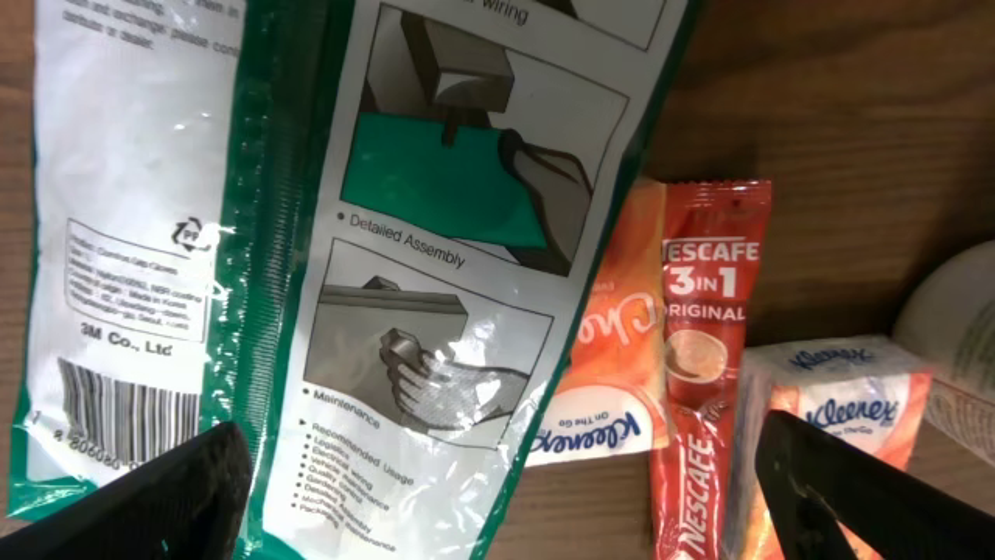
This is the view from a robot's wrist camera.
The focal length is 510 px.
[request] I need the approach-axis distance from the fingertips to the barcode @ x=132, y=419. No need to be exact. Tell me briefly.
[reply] 30 millimeters along the approach axis.
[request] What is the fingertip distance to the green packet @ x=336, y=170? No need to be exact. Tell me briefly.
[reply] About 66 millimeters.
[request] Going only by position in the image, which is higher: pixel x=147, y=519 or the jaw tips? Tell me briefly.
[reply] In the image, the jaw tips appear higher than pixel x=147, y=519.
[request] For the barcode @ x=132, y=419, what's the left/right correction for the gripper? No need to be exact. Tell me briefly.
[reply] Something like 93 millimeters left.
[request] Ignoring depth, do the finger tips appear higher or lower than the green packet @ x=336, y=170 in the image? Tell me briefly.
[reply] The finger tips are lower in the image.
